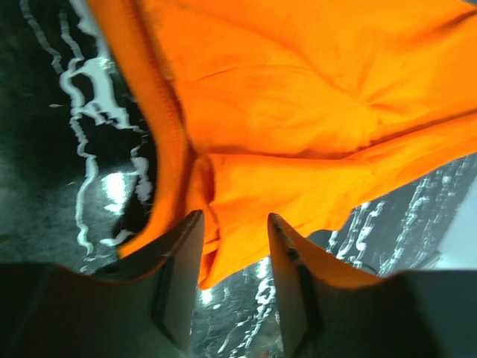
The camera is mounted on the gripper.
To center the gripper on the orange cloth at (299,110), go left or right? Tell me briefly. Should be right.
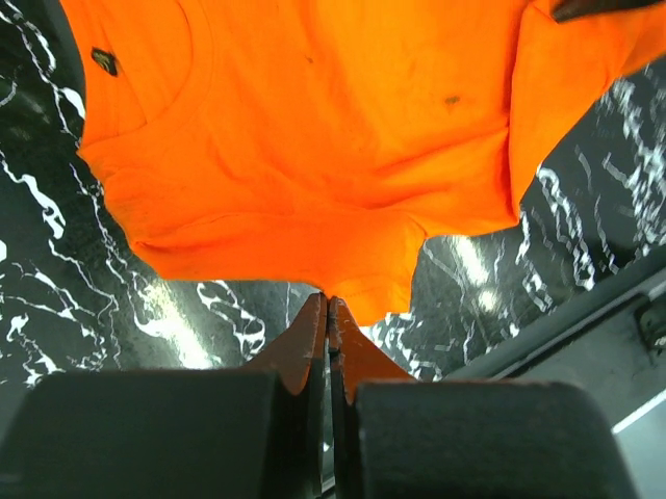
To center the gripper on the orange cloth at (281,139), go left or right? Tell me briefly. Should be left.
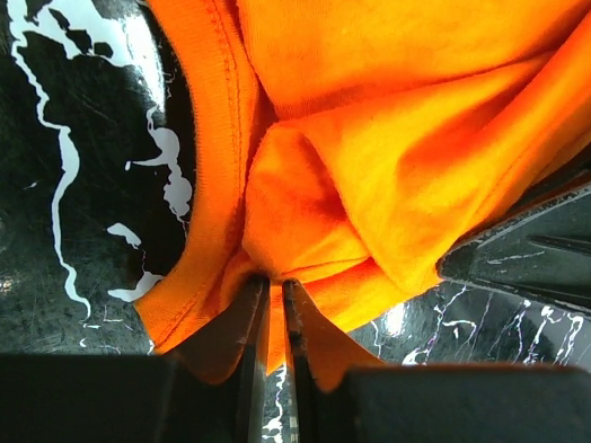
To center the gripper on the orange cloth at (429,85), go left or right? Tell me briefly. Should be right.
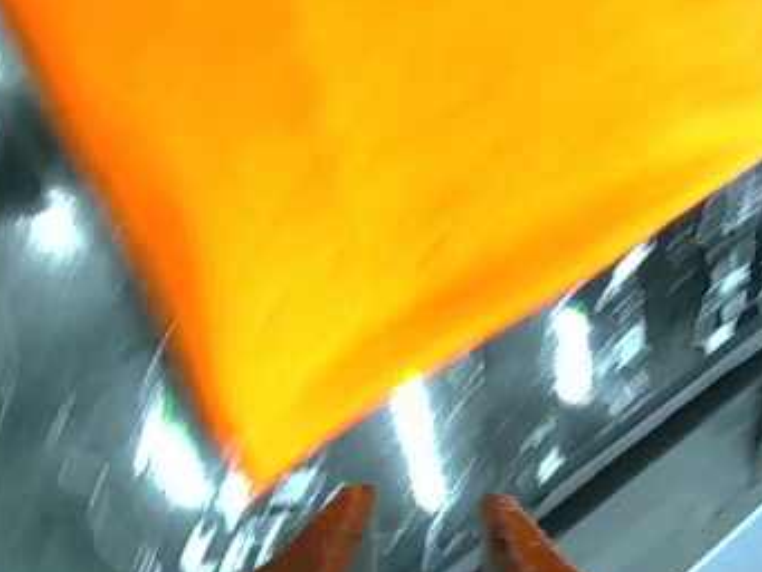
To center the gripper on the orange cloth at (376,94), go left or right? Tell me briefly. Should be left.
